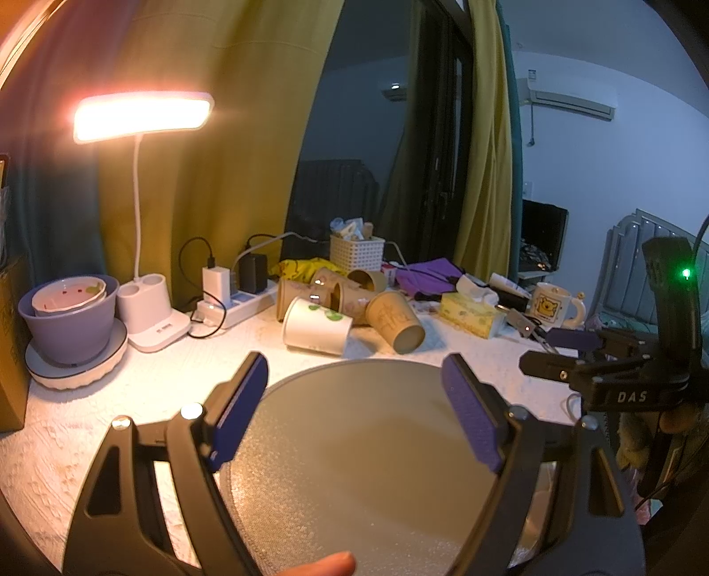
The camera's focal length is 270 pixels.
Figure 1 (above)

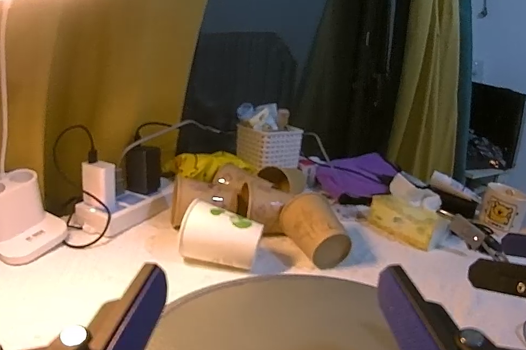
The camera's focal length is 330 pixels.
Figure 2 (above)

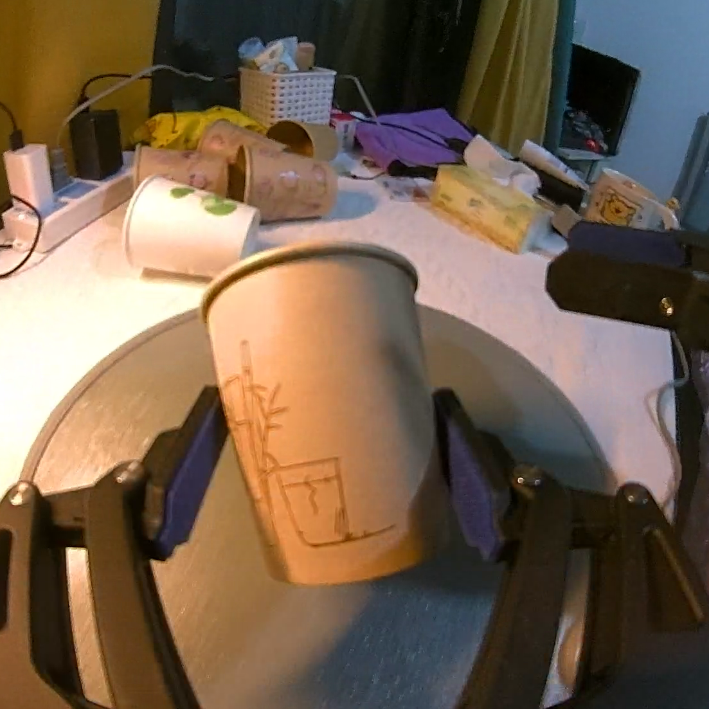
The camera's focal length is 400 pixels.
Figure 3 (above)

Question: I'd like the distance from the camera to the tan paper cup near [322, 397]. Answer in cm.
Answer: The depth of the tan paper cup near [322, 397] is 8.5 cm.

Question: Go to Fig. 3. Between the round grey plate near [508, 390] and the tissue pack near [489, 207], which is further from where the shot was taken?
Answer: Comparing how far the tissue pack near [489, 207] and the round grey plate near [508, 390] are from the camera, the farther is the tissue pack.

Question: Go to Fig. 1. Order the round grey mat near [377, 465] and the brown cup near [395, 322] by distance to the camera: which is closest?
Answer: Of the brown cup near [395, 322] and the round grey mat near [377, 465], the one nearer the lens is the round grey mat.

